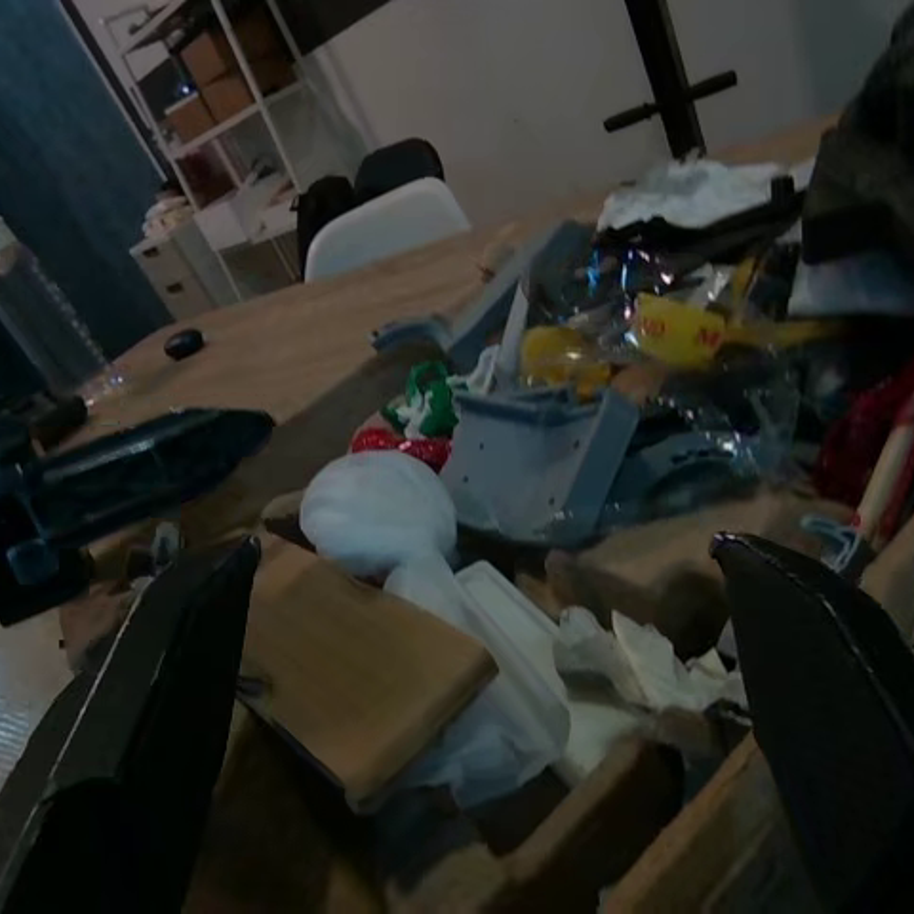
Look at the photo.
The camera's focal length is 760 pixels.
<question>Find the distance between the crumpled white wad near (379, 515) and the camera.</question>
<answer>Looks like 0.206m.</answer>
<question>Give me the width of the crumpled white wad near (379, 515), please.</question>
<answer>It measures about 0.044m.</answer>
